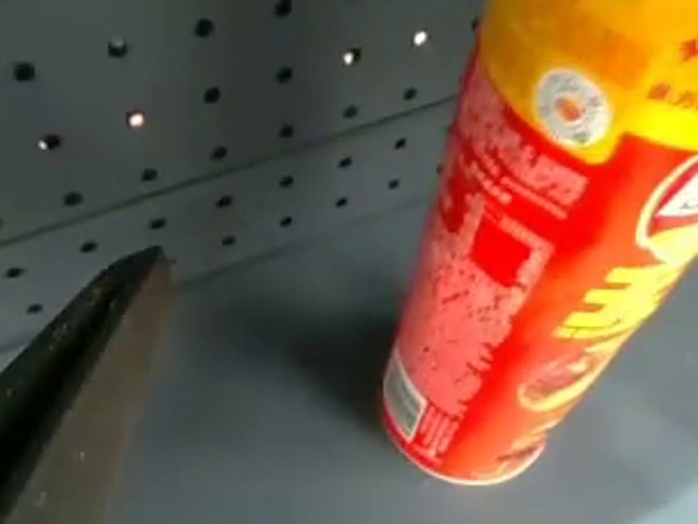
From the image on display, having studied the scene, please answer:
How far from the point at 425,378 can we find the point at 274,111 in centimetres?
9.8

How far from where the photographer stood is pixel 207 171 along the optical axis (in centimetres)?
25.4

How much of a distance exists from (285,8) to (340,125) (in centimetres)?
5.4

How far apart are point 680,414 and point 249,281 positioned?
17.0cm

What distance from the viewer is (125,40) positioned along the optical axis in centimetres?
20.5

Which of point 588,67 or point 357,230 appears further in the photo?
point 357,230

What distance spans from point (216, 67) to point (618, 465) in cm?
18.8

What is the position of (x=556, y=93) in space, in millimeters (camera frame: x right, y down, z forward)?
(35, -29, 131)

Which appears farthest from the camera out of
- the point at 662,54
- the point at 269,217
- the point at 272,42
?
the point at 269,217

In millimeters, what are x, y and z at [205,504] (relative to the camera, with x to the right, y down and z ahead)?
(-46, 77, 239)

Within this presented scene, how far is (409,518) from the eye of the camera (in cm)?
24.2

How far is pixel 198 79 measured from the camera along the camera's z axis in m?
0.225

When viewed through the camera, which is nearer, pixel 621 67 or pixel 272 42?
pixel 621 67

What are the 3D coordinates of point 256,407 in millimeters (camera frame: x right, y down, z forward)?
(-32, 50, 259)

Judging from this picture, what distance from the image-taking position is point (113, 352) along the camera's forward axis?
10.4 cm

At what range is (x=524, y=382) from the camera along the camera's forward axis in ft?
0.641

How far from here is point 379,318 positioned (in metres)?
0.286

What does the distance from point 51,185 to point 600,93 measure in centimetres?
16.3

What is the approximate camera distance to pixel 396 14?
0.244 metres

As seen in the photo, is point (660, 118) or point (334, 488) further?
point (334, 488)

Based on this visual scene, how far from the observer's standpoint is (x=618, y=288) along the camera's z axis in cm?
16.0

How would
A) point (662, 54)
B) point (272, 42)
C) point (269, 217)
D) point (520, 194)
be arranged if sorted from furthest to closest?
point (269, 217)
point (272, 42)
point (520, 194)
point (662, 54)

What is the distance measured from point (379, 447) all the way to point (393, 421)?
0.46 inches
